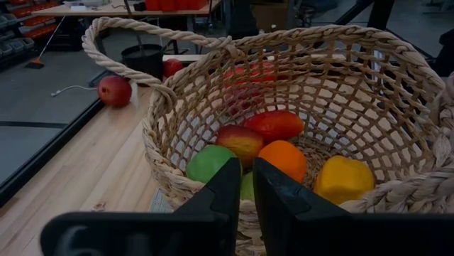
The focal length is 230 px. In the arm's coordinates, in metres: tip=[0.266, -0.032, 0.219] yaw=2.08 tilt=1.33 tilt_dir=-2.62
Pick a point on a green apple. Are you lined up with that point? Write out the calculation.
Green apple: at (210, 163)
Spot straight below the gripper: below the picture
Error right in the picture ≈ -0.038 m
Error up in the picture ≈ 0.147 m
Picture right, in the arm's axes = (cos(yaw), sin(yaw)) = (cos(2.08), sin(2.08)) = (-0.487, 0.873)
Picture up, in the arm's axes = (-sin(yaw), cos(yaw)) = (-0.873, -0.487)
Move = error right * picture right + error up * picture up = -0.038 * (-0.487, 0.873) + 0.147 * (-0.873, -0.487) = (-0.110, -0.105) m
New position = tip + move = (0.266, -0.032) + (-0.110, -0.105) = (0.156, -0.137) m
Distance to move = sqrt((-0.110)^2 + (-0.105)^2) = 0.152 m
Lined up (within 0.02 m)? 0.152 >= 0.02, so no
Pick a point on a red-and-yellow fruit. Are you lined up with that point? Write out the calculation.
Red-and-yellow fruit: at (241, 139)
Spot straight below the gripper: below the picture
Error right in the picture ≈ 0.003 m
Error up in the picture ≈ 0.182 m
Picture right, in the arm's axes = (cos(yaw), sin(yaw)) = (cos(2.08), sin(2.08)) = (-0.487, 0.873)
Picture up, in the arm's axes = (-sin(yaw), cos(yaw)) = (-0.873, -0.487)
Move = error right * picture right + error up * picture up = 0.003 * (-0.487, 0.873) + 0.182 * (-0.873, -0.487) = (-0.160, -0.086) m
New position = tip + move = (0.266, -0.032) + (-0.160, -0.086) = (0.106, -0.118) m
Distance to move = sqrt((-0.160)^2 + (-0.086)^2) = 0.182 m
Lined up (within 0.02 m)? 0.182 >= 0.02, so no
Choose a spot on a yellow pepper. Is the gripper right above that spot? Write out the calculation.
Yellow pepper: at (343, 178)
Spot straight below the gripper: below the picture
Error right in the picture ≈ 0.132 m
Error up in the picture ≈ 0.128 m
Picture right, in the arm's axes = (cos(yaw), sin(yaw)) = (cos(2.08), sin(2.08)) = (-0.487, 0.873)
Picture up, in the arm's axes = (-sin(yaw), cos(yaw)) = (-0.873, -0.487)
Move = error right * picture right + error up * picture up = 0.132 * (-0.487, 0.873) + 0.128 * (-0.873, -0.487) = (-0.176, 0.053) m
New position = tip + move = (0.266, -0.032) + (-0.176, 0.053) = (0.090, 0.021) m
Distance to move = sqrt((-0.176)^2 + 0.053^2) = 0.184 m
Lined up (within 0.02 m)? 0.184 >= 0.02, so no
